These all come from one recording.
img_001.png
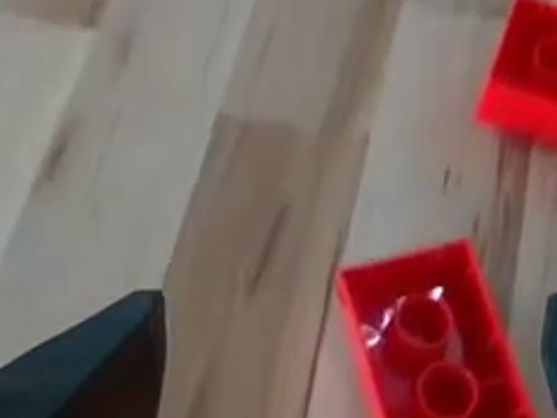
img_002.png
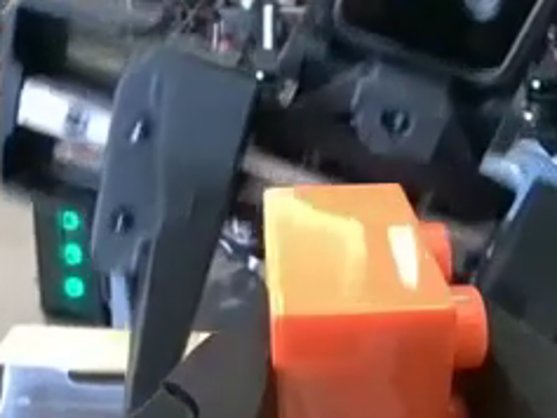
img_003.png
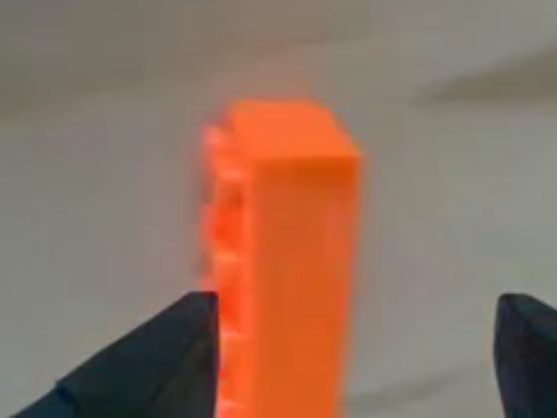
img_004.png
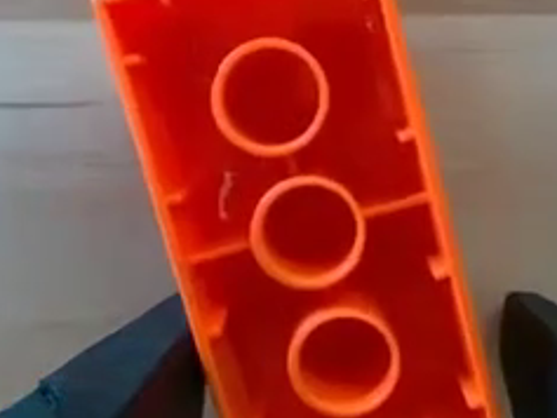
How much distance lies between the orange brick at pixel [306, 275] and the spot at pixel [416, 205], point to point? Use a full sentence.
distance from the orange brick at pixel [306, 275] to the spot at pixel [416, 205] is roughly 0.015 meters
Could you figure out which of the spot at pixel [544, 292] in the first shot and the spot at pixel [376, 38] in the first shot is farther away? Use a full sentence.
Ranking the spot at pixel [544, 292] in the first shot and the spot at pixel [376, 38] in the first shot by depth, the farther comes out as the spot at pixel [376, 38] in the first shot.
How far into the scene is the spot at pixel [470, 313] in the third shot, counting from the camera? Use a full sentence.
The camera is separated from the spot at pixel [470, 313] in the third shot by 0.182 meters.
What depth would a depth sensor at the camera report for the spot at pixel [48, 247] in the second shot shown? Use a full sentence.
The picture puts the spot at pixel [48, 247] in the second shot shown at a depth of 2.678 meters.
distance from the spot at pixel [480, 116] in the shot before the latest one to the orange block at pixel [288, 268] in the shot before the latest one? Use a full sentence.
The Euclidean distance from the spot at pixel [480, 116] in the shot before the latest one to the orange block at pixel [288, 268] in the shot before the latest one measures 0.064 meters.
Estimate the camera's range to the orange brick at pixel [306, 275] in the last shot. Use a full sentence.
Looking through the camera, the orange brick at pixel [306, 275] in the last shot is about 0.088 meters away.
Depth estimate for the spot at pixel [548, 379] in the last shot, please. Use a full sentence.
The camera is separated from the spot at pixel [548, 379] in the last shot by 0.090 meters.
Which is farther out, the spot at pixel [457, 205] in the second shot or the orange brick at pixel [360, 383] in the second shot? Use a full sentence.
From the camera's viewpoint, the farther of the spot at pixel [457, 205] in the second shot and the orange brick at pixel [360, 383] in the second shot is the spot at pixel [457, 205] in the second shot.
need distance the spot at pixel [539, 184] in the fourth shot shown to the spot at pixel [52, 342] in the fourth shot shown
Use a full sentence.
A straight line from the spot at pixel [539, 184] in the fourth shot shown to the spot at pixel [52, 342] in the fourth shot shown would be 0.071 meters long.
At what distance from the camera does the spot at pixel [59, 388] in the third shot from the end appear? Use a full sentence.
The picture puts the spot at pixel [59, 388] in the third shot from the end at a depth of 0.615 meters.
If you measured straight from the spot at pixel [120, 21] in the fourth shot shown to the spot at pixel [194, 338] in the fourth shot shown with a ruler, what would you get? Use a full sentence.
The 3D distance between the spot at pixel [120, 21] in the fourth shot shown and the spot at pixel [194, 338] in the fourth shot shown comes to 0.038 meters.
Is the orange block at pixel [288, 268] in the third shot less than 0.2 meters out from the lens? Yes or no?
Yes.
